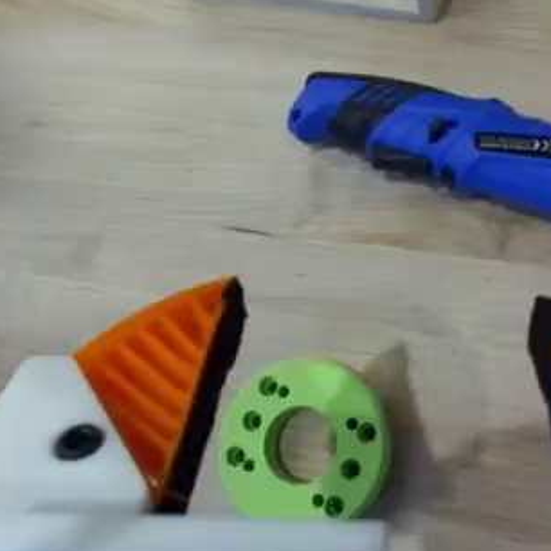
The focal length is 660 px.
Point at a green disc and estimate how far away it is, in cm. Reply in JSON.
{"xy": [299, 386], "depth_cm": 33.7}
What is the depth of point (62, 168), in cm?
42.5
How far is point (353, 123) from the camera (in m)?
0.360
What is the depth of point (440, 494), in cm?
32.9
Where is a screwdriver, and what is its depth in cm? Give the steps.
Pixel: (447, 139)
Endpoints: (489, 199), (515, 113)
Span in the image = sqrt((515 - 489)**2 + (199 - 113)**2) = 90 px
Physical span ~ 4.5 cm
Distance from the camera = focal length * physical span / span in the image = 660 * 4.5 / 90 = 33.0 cm
